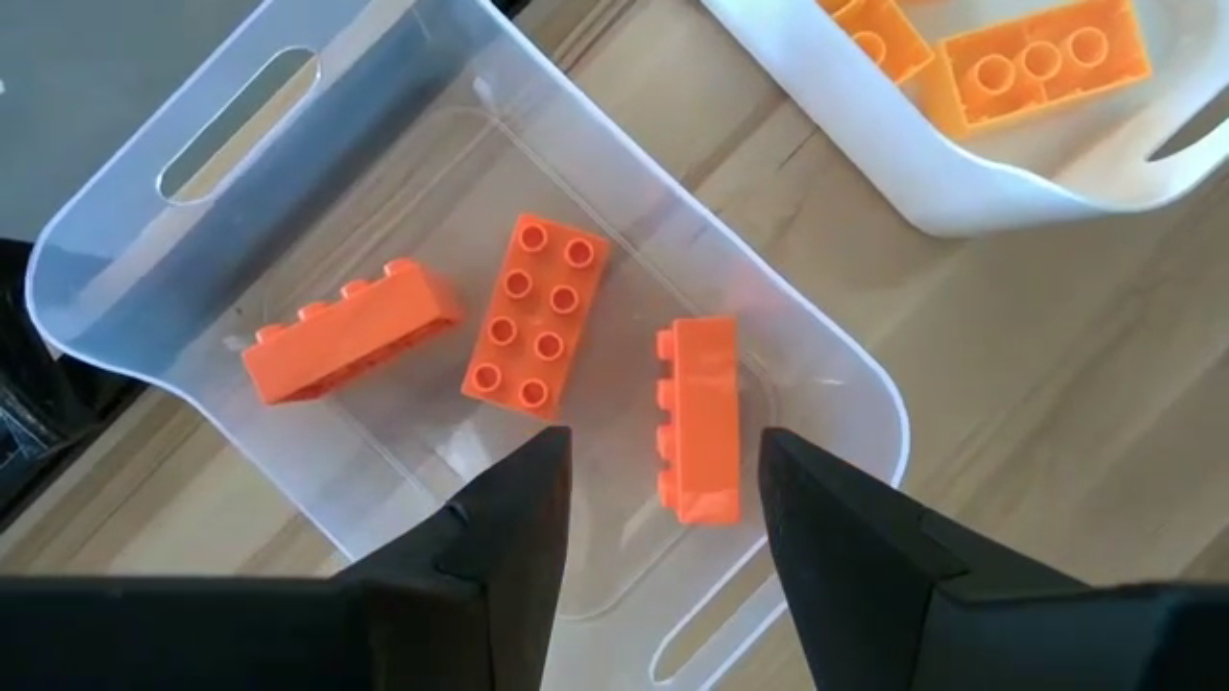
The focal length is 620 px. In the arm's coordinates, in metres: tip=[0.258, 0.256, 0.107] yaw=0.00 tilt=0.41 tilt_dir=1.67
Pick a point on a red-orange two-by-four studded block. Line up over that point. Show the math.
Red-orange two-by-four studded block: pixel (544, 294)
Where the gripper would land: (664, 429)
Gap right in the picture ~ -0.039 m
Gap up in the picture ~ 0.043 m
Picture right, in the arm's axes = (cos(yaw), sin(yaw)) = (cos(0.00), sin(0.00)) = (1.000, 0.000)
Picture up, in the arm's axes = (-sin(yaw), cos(yaw)) = (0.000, 1.000)
Move = gap right * picture right + gap up * picture up = -0.039 * (1.000, 0.000) + 0.043 * (0.000, 1.000) = (-0.039, 0.043) m
New position = tip + move = (0.258, 0.256) + (-0.039, 0.043) = (0.219, 0.299) m
Distance to move = sqrt((-0.039)**2 + 0.043**2) = 0.058 m
Lined up before the move (within 0.02 m)? 0.058 >= 0.02, so no
